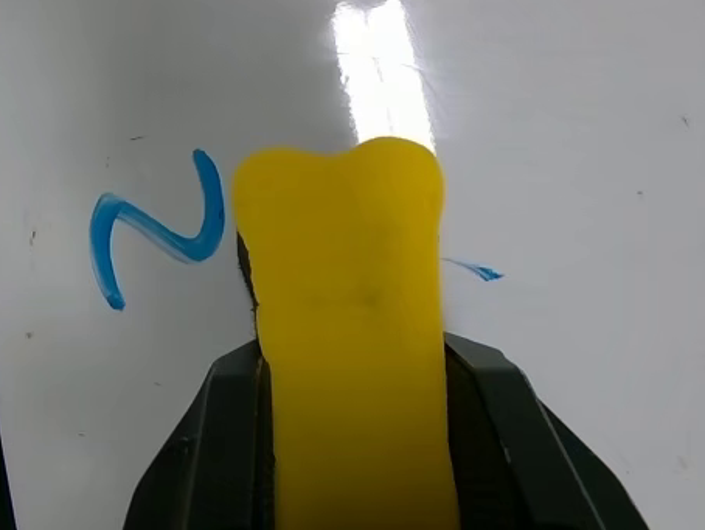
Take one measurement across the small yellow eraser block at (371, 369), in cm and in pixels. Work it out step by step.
True size ≈ 2.3 cm
Edge pixels: (271, 375), (443, 365)
Apparent size = √((443 - 271)² + (375 - 365)²) = 172 px
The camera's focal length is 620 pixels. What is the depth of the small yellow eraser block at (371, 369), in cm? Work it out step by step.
Depth = focal length × true size / apparent size = 620 × 2.3 / 172 = 8.3 cm
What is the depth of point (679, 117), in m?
0.125
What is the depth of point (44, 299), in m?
0.129
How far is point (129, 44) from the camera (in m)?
0.129
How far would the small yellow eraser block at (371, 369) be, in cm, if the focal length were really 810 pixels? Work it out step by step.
Depth = focal length × true size / apparent size = 810 × 2.3 / 172 = 10.8 cm
